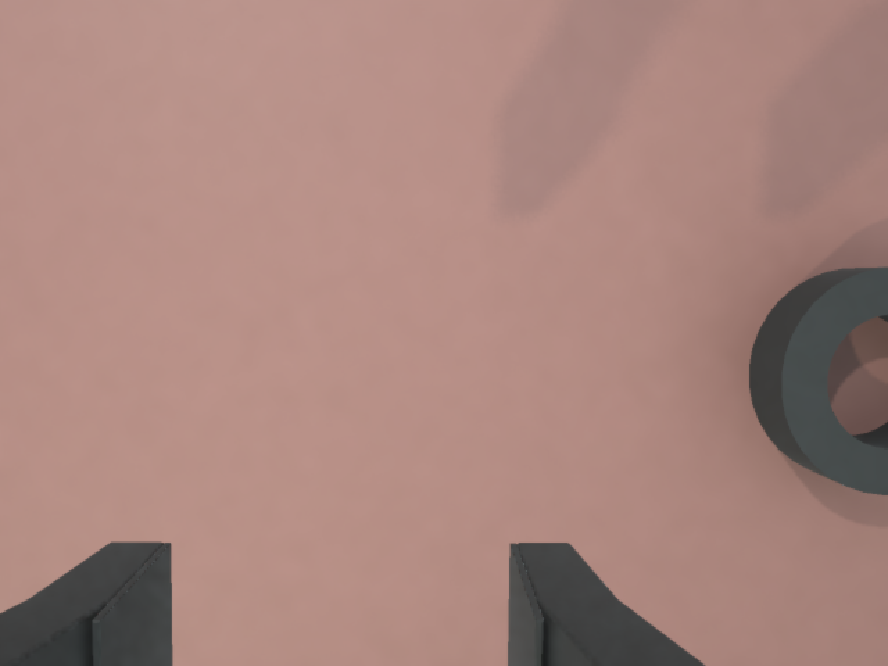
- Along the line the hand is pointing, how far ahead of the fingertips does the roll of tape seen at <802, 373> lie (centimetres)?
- Approx. 8.7 cm.
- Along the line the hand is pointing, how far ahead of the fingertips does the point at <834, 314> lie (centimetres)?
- Approx. 8.7 cm.
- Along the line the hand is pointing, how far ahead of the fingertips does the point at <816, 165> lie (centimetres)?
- Approx. 10.7 cm.
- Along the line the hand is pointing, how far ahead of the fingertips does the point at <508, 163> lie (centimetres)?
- Approx. 10.4 cm.
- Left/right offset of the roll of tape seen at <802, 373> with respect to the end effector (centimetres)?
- Right 10.0 cm.
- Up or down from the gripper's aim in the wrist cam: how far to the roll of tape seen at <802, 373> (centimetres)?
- Up 2.3 cm.
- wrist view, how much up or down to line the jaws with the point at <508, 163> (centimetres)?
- Up 7.4 cm.
